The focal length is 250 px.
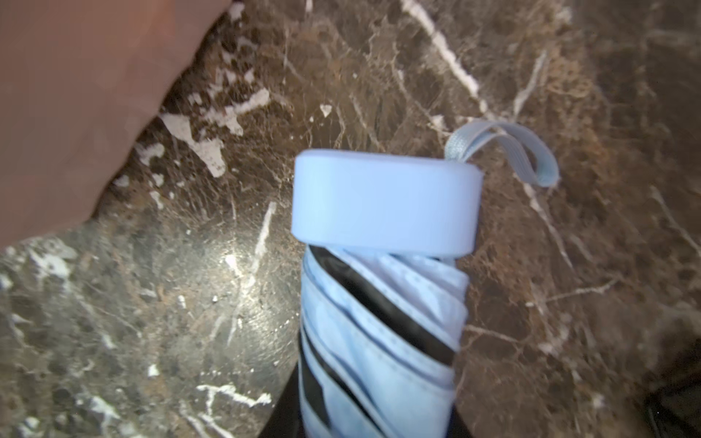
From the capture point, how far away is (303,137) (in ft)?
0.460

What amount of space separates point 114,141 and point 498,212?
227mm

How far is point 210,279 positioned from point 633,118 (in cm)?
25.4

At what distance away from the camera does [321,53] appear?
5.38 inches

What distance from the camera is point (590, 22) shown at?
0.429 feet

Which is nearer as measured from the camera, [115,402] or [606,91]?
[606,91]

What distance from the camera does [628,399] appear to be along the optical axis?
145 mm

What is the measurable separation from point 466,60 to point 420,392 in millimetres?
150

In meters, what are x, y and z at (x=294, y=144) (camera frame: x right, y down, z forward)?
(-0.031, -0.040, 0.141)

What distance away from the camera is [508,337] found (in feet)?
0.473

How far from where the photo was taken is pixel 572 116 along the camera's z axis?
0.135 m

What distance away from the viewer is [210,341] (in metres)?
0.151

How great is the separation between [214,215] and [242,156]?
0.037m

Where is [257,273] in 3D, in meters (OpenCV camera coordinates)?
(-0.054, 0.030, 0.147)

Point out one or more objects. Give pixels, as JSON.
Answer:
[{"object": "light blue folded fabric umbrella", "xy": [379, 303]}]

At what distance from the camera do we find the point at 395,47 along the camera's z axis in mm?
135
